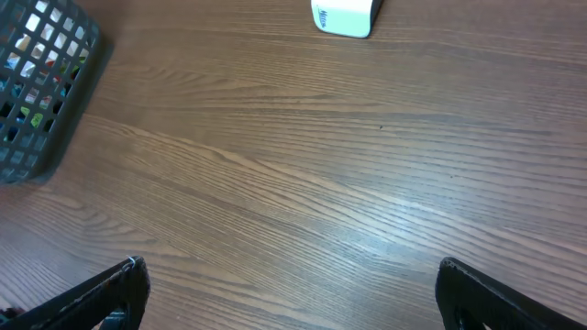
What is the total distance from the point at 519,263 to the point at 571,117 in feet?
0.574

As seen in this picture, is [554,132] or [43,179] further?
[43,179]

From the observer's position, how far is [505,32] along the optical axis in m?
0.380

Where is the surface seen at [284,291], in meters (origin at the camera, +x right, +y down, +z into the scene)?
(-0.008, 0.163, 0.378)

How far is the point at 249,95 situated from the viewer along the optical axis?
48.2 centimetres

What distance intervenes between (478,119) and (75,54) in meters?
0.672

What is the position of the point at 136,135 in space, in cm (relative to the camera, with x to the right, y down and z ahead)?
(-28.1, -5.2, 53.8)

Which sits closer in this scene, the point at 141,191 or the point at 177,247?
the point at 177,247

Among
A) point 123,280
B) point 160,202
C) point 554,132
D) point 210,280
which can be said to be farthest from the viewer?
point 160,202

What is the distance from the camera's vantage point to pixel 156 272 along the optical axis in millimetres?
446

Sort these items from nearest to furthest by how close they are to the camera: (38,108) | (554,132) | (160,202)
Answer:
(554,132), (160,202), (38,108)

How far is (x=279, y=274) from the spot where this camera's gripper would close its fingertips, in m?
0.311

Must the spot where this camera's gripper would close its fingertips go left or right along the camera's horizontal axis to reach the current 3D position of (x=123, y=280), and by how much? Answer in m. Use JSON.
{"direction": "left", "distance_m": 0.046}

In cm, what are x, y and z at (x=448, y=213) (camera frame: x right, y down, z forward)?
(18.3, 5.8, 34.4)

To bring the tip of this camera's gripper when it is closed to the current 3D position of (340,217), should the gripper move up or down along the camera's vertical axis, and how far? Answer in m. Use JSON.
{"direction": "down", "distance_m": 0.035}

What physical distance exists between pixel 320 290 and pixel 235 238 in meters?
0.137

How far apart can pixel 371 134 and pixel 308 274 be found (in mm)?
200

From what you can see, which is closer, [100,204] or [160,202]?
[160,202]

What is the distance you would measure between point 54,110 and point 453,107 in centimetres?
66.6

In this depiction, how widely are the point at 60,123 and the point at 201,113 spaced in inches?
11.61

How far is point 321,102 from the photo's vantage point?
437 mm

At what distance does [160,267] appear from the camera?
44.6 cm

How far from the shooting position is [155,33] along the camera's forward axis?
60.4cm

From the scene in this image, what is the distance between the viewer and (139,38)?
0.614 meters

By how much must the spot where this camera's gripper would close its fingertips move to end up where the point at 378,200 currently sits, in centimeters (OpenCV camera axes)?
(11.0, 1.1, 27.8)

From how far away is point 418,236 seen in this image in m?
0.347

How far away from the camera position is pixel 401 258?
0.346 metres
